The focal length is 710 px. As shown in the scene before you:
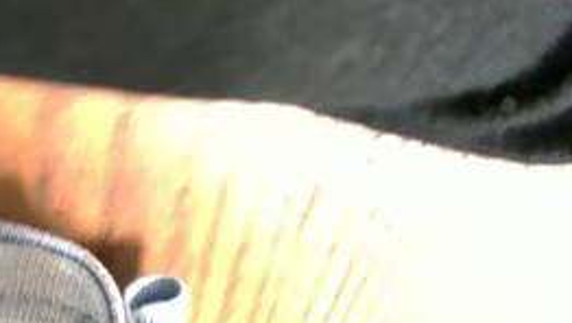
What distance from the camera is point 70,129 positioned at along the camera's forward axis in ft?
0.282

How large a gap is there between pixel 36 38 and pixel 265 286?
3.03 inches

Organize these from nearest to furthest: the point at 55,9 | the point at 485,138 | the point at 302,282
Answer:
1. the point at 55,9
2. the point at 485,138
3. the point at 302,282

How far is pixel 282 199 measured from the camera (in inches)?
4.18

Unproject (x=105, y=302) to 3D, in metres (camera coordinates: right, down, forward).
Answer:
(-0.025, 0.020, 0.098)

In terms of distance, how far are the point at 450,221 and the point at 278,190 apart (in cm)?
3.2

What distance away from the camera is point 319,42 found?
50 mm

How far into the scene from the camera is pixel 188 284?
0.109 m

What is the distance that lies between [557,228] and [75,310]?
0.081 m

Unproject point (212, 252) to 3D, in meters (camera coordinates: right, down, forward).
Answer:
(-0.011, 0.013, 0.107)

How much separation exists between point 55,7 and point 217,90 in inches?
0.50

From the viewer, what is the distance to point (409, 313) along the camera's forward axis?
0.433 feet

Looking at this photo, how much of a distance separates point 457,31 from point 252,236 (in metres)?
0.060

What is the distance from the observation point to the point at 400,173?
111mm

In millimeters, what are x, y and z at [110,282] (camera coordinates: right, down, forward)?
(-25, 17, 98)

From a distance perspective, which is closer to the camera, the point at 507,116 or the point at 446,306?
the point at 507,116

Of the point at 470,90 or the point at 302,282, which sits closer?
the point at 470,90

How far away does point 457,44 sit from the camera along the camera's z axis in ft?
0.181

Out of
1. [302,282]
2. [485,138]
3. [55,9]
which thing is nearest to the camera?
[55,9]

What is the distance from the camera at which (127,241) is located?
100 mm

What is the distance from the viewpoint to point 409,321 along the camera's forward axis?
5.24 inches

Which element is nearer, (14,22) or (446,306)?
(14,22)
